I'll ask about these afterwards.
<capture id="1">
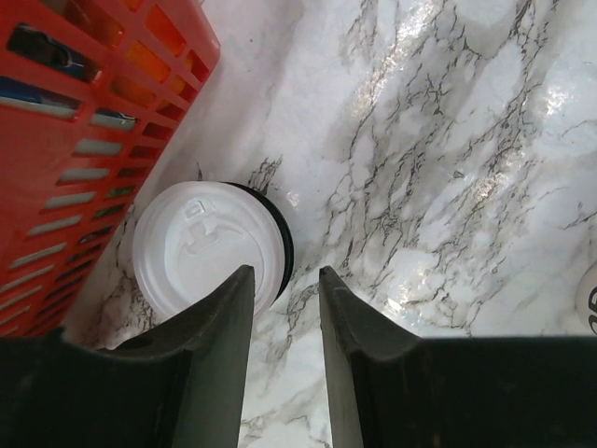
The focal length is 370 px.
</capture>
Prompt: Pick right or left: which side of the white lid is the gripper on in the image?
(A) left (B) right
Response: (B) right

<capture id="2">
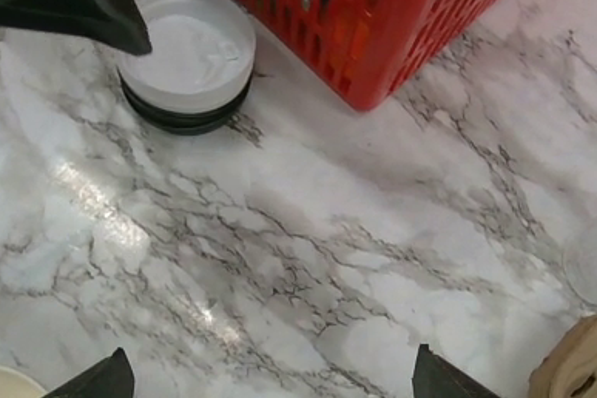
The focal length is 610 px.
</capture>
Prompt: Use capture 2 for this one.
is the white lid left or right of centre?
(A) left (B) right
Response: (A) left

